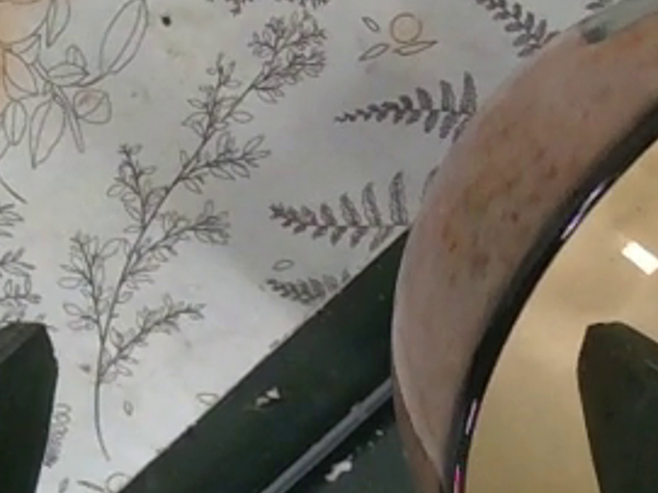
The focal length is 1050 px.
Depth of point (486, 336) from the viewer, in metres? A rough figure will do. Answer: From where the picture was taken, point (486, 336) is about 0.13 meters away.
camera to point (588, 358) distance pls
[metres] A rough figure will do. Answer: From where the picture was taken, point (588, 358) is about 0.15 meters away.
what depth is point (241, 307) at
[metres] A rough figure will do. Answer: Relative to the camera, point (241, 307) sits at a depth of 0.27 meters.
